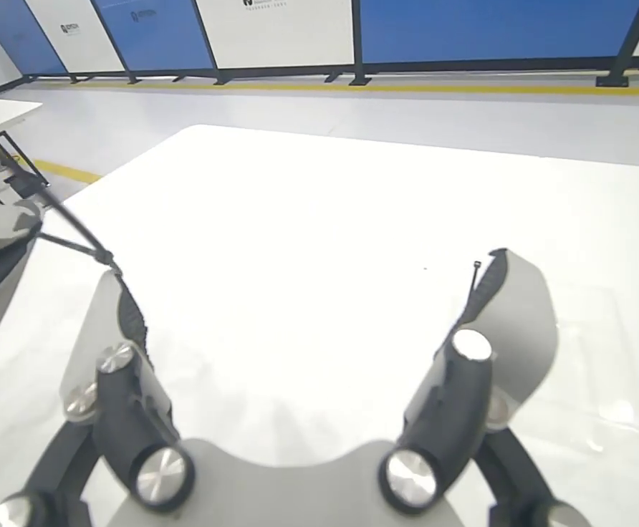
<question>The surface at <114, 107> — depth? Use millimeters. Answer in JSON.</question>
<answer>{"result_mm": 2662}</answer>
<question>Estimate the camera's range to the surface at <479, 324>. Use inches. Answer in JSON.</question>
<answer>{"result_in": 3.5}</answer>
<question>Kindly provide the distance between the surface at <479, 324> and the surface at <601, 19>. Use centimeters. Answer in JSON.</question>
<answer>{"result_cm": 237.6}</answer>
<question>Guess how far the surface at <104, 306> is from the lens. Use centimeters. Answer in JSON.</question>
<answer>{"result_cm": 9.5}</answer>
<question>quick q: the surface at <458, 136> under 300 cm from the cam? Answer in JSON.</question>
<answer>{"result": true}</answer>
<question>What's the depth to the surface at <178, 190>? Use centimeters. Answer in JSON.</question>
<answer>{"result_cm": 46.5}</answer>
